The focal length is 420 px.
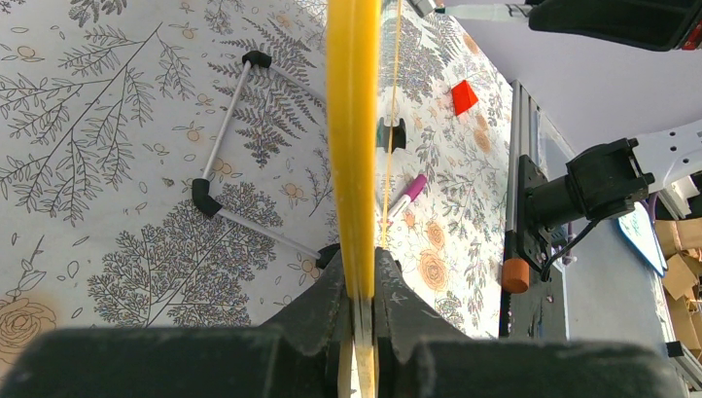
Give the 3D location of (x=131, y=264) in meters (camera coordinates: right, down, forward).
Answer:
(-0.119, 0.036, 0.231)

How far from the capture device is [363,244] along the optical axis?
7.9 cm

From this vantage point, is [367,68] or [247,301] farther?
[247,301]

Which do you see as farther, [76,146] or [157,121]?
[157,121]

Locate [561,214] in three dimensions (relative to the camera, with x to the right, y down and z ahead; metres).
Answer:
(0.282, 0.021, 0.546)

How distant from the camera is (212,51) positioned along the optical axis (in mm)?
327

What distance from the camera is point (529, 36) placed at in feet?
2.378

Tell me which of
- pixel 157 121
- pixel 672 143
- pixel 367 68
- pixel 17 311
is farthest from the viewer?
pixel 672 143

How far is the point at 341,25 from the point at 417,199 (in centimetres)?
38.0

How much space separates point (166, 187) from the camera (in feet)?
0.855

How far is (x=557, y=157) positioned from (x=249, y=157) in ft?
2.144

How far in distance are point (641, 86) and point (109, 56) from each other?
2.723 feet

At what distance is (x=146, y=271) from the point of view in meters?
0.234

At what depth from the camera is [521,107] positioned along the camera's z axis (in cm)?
74.4

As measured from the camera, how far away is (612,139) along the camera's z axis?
0.825 meters

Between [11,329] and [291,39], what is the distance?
0.307m

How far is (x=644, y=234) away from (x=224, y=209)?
39.21 inches

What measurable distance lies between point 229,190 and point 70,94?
4.12 inches

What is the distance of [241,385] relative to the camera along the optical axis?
0.031m

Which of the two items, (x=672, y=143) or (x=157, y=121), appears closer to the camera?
(x=157, y=121)

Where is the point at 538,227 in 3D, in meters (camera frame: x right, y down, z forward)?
(0.257, 0.039, 0.562)

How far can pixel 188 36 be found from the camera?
316mm

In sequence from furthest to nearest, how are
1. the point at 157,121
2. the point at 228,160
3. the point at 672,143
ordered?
the point at 672,143, the point at 228,160, the point at 157,121
